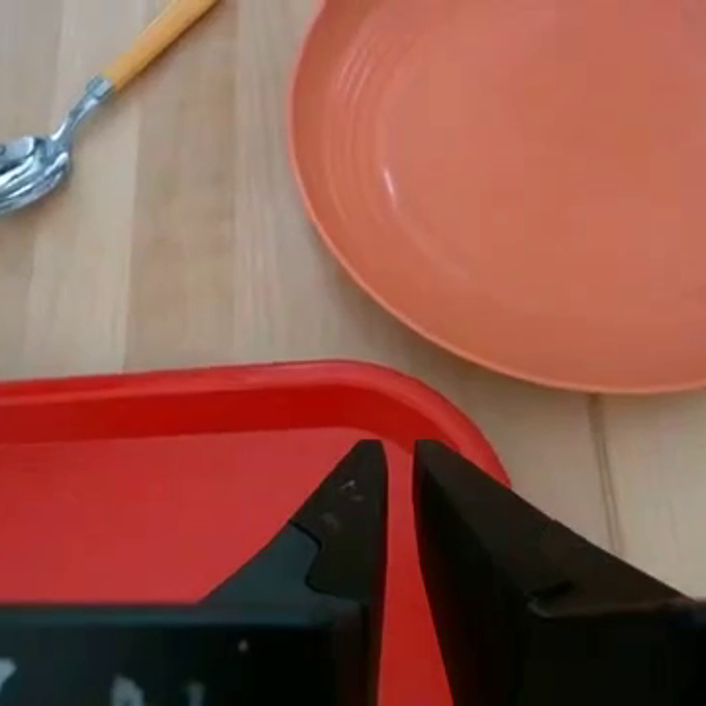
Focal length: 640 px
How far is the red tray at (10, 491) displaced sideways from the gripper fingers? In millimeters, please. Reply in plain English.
With respect to the gripper tips, the lateral displacement of the red tray at (10, 491) is 147 millimeters to the left.
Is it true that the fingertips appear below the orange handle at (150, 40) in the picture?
Yes.
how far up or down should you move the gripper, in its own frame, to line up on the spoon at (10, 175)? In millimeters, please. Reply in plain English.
The up/down offset of the spoon at (10, 175) from the tool axis, in the gripper frame, is 36 millimeters up.
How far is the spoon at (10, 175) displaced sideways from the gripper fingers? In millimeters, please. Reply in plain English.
With respect to the gripper tips, the lateral displacement of the spoon at (10, 175) is 161 millimeters to the left.
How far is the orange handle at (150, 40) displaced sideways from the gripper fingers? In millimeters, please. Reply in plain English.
With respect to the gripper tips, the lateral displacement of the orange handle at (150, 40) is 106 millimeters to the left.
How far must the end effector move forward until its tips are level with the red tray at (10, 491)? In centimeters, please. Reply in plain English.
The fingertips would come level with the red tray at (10, 491) after a forward move of 12.9 centimeters.
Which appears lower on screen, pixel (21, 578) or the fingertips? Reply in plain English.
In the picture, pixel (21, 578) appears lower than the fingertips.
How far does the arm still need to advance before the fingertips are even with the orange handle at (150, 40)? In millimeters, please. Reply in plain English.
Along the gripper's pointing direction, the orange handle at (150, 40) lies ahead of the fingertips by 253 millimeters.
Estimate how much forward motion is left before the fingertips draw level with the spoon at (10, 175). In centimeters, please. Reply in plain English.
In the gripper's forward direction, the gap from the tips to the spoon at (10, 175) measures 20.1 centimeters.
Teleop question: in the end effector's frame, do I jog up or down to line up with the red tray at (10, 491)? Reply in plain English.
In gripper coordinates, the vertical direction toward the red tray at (10, 491) is down.
